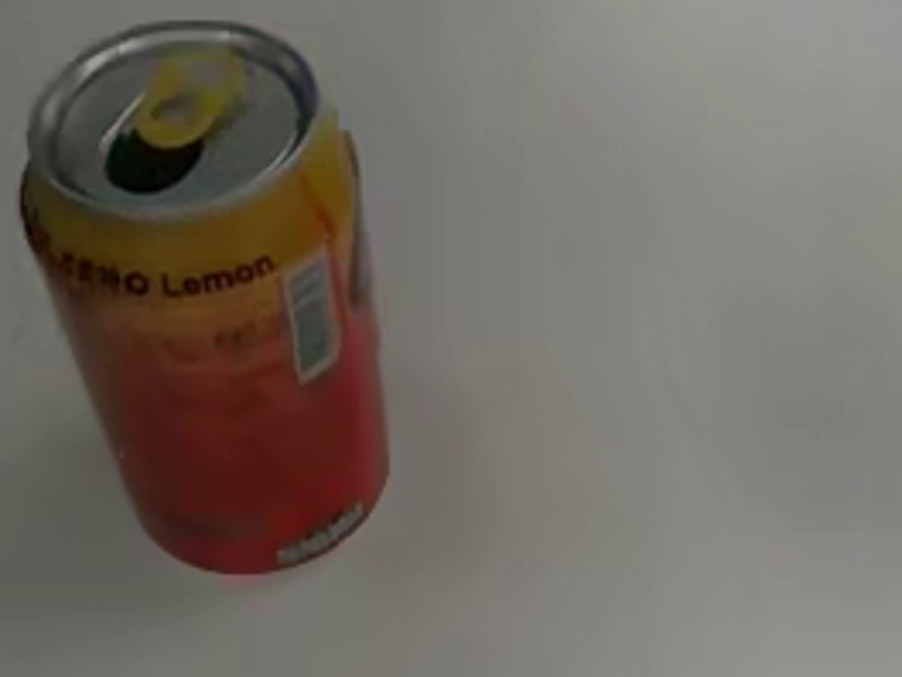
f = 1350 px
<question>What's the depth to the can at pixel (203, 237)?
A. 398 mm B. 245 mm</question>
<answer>B</answer>
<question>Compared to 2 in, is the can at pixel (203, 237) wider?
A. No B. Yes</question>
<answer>B</answer>
